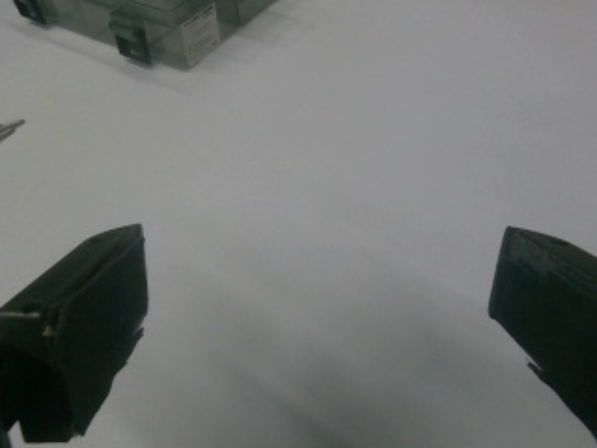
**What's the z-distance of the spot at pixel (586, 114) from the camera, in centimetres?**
Somewhere near 23.4 cm.

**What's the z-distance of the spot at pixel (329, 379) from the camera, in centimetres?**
Somewhere near 15.0 cm.

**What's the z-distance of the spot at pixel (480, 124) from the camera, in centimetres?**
Somewhere near 23.1 cm.

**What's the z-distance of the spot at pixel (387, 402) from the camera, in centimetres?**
Somewhere near 14.6 cm.

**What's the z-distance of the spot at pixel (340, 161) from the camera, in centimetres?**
Somewhere near 21.7 cm.

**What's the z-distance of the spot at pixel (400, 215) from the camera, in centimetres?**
Somewhere near 19.5 cm.

